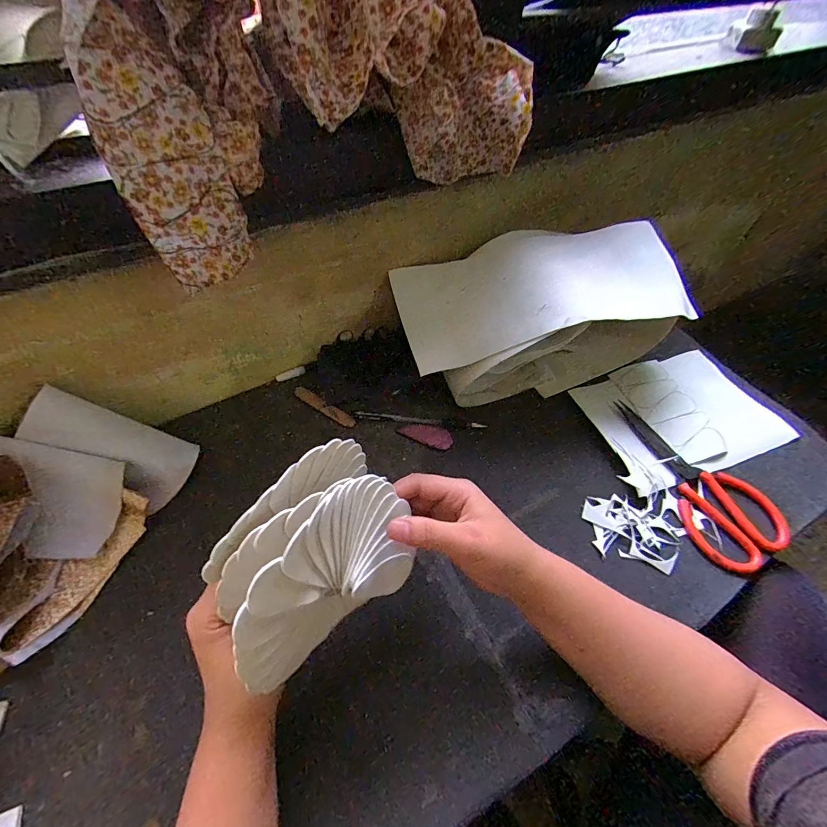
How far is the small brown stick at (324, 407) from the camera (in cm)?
47.6
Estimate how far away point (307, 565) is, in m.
0.212
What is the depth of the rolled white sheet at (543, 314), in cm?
49.6
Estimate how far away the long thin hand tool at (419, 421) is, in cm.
46.9
